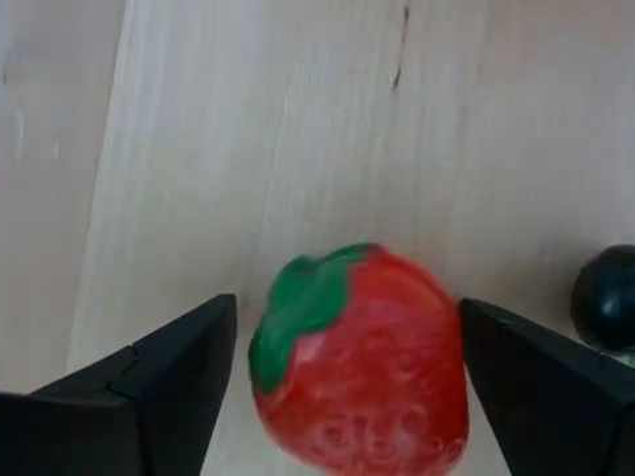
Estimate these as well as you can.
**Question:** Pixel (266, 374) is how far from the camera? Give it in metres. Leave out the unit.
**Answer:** 0.086

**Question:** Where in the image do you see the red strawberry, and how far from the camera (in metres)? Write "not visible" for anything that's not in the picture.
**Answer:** (360, 357), 0.082 metres

